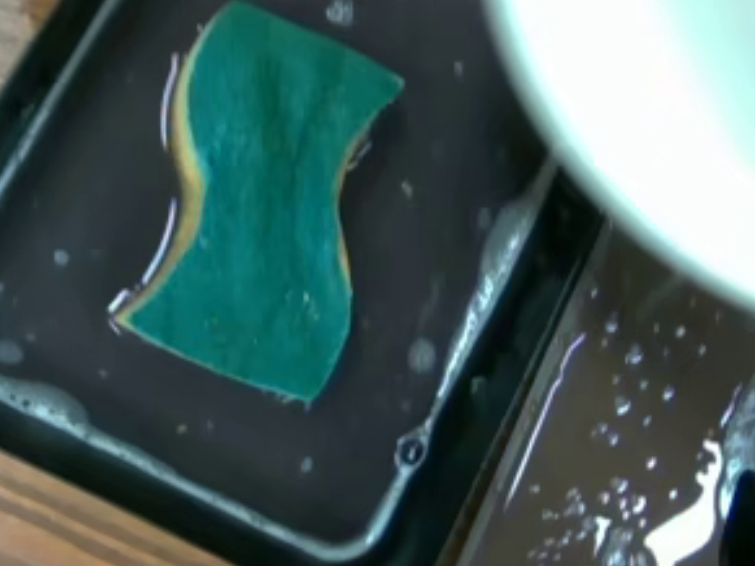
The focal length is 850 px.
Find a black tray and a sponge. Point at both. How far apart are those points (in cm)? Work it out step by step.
Black tray: at (317, 492), depth ≈ 29.2 cm
Sponge: at (284, 97), depth ≈ 27.0 cm
Offset across the image ≈ 13.4 cm
Depth offset = 29.2 − 27.0 = 2.2 cm
Straight-line distance = √(offset across the image² + depth offset²) = √(13.4² + 2.2²) = 13.6 cm
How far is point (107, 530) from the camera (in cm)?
28.1
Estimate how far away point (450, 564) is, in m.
0.30
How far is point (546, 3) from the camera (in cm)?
19.1
